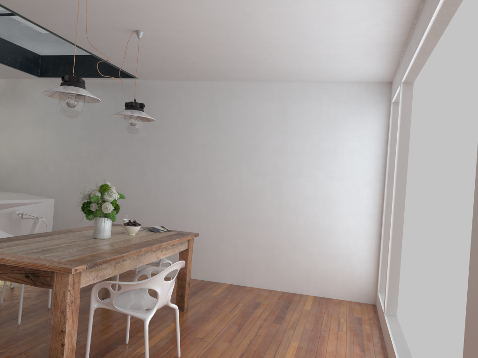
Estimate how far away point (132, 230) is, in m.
3.521
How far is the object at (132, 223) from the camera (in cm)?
356.1
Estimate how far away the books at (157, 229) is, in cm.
395.8
